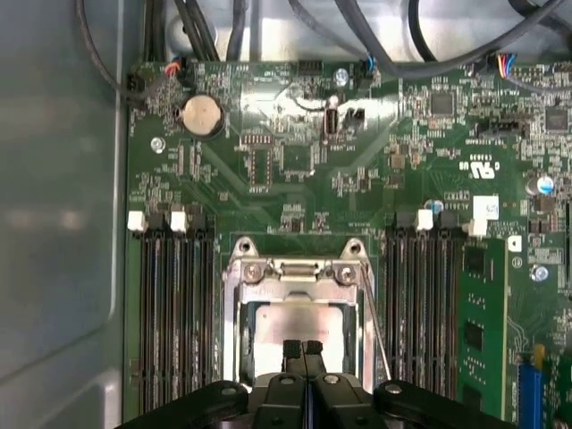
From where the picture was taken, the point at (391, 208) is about 180 millimetres away.
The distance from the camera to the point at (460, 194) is 179 millimetres.
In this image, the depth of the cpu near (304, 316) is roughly 172 millimetres.
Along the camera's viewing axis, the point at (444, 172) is 179 millimetres out.
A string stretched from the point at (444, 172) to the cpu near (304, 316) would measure 101 millimetres.
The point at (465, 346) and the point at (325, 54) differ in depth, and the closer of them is the point at (465, 346).
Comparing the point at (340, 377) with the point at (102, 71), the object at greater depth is the point at (102, 71).
